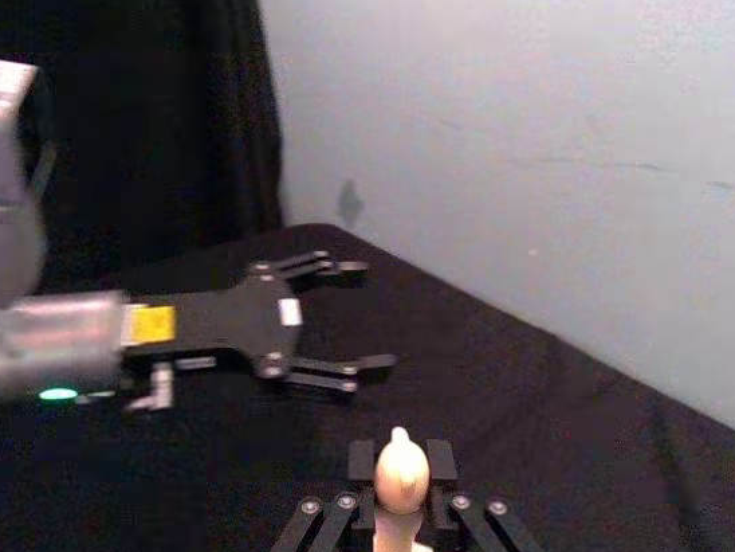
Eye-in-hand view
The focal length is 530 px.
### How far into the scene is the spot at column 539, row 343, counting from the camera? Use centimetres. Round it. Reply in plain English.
The camera is separated from the spot at column 539, row 343 by 50 centimetres.

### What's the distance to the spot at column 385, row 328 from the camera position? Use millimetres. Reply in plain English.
The camera sees the spot at column 385, row 328 at a depth of 545 millimetres.

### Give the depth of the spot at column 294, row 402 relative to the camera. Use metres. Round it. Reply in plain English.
The spot at column 294, row 402 sits 0.44 metres from the camera.

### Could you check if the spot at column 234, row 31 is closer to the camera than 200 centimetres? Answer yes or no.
Yes

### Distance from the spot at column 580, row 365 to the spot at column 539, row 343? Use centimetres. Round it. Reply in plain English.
Between the spot at column 539, row 343 and the spot at column 580, row 365, the distance is 5 centimetres.

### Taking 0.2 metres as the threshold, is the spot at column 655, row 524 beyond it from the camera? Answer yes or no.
Yes

